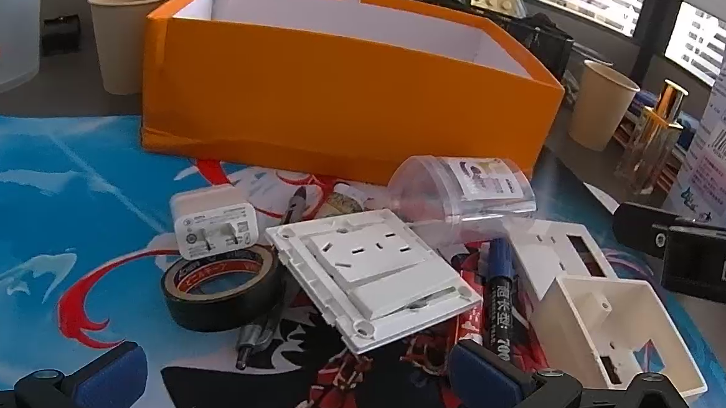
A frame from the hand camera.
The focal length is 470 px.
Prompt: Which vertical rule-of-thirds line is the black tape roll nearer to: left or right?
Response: left

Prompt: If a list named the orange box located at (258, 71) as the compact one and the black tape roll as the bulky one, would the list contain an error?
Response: yes

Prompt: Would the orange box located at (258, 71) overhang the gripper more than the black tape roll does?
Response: yes

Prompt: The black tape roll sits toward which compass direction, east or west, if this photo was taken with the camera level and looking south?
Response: east

